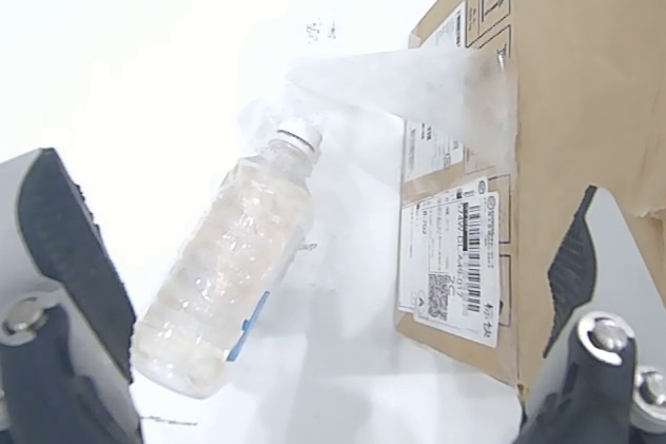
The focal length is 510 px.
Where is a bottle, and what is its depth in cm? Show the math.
Position in the image: (235, 256)
Opposite edges: (162, 384), (309, 124)
Apparent size = √((309 − 162)² + (384 − 124)²) = 299 px
Real size ≈ 18.9 cm
Depth = focal length × real size ÷ apparent size = 510 × 18.9 ÷ 299 = 32.2 cm
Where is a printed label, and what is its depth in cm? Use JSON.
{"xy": [451, 233], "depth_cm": 28.0}
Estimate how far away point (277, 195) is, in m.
0.33
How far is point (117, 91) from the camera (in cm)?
35.3
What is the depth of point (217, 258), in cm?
32.1
